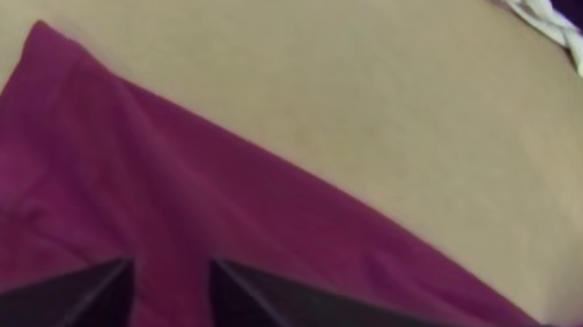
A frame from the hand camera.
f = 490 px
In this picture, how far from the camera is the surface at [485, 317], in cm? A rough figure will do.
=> 20 centimetres
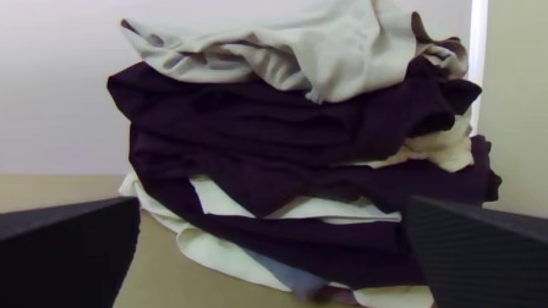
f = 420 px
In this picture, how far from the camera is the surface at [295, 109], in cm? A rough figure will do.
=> 30 centimetres
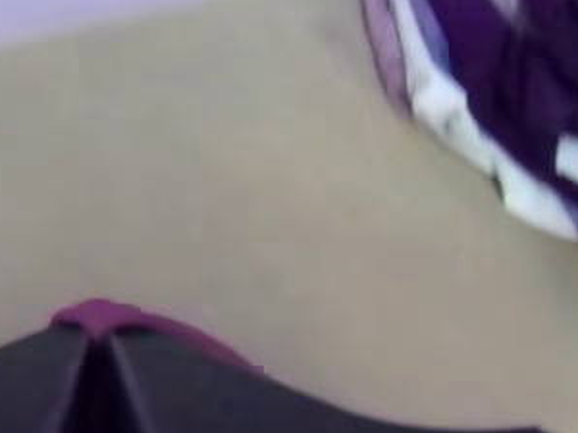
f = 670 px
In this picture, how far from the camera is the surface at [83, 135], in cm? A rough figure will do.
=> 29 centimetres
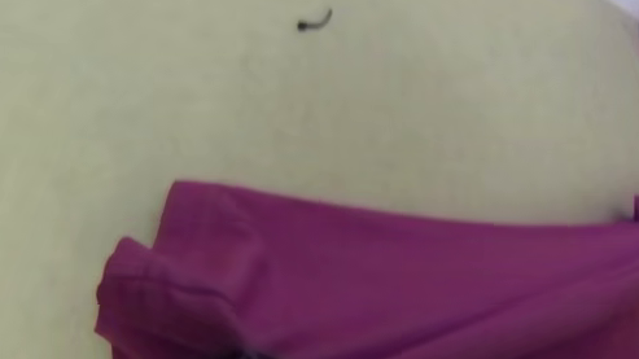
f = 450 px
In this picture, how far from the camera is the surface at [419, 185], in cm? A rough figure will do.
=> 26 centimetres
